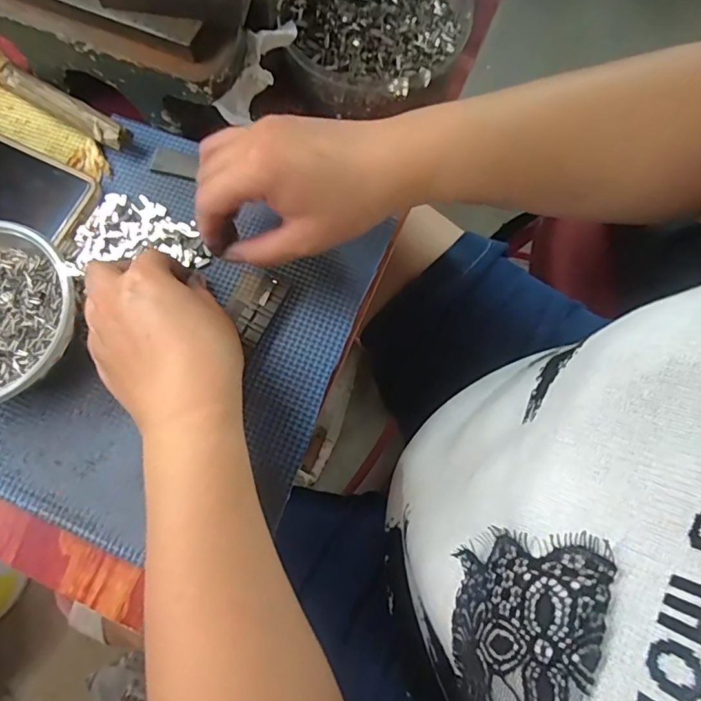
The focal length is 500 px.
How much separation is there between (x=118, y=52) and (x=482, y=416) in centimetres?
33.5

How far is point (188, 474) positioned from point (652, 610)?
0.575 ft

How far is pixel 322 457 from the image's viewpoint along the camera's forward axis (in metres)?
1.065

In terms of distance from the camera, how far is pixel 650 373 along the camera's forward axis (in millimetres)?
203

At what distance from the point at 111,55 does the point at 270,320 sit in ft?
0.651

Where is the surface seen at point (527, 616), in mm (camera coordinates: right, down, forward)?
(60, 92, 182)

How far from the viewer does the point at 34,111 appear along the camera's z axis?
1.196 feet

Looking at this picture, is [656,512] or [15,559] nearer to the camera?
[656,512]

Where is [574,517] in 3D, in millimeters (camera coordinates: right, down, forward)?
(83, 63, 199)

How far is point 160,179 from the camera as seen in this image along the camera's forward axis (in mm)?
353

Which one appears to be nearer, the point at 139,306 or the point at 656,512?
the point at 656,512

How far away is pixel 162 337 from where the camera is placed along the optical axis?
0.236 meters

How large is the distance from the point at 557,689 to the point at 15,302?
1.098ft

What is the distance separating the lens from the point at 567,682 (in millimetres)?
161

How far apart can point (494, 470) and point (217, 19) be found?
0.305 m

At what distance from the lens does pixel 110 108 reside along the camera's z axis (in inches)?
14.49

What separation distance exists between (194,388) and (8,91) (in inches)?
12.72

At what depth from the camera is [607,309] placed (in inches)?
26.76

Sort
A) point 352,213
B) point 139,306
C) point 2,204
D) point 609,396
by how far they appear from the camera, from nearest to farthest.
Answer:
1. point 609,396
2. point 139,306
3. point 352,213
4. point 2,204

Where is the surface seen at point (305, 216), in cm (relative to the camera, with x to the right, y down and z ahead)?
(-2.5, -7.1, 26.4)

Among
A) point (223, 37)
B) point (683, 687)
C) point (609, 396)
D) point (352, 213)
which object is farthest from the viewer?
point (223, 37)

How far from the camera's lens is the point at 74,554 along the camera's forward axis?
0.290m
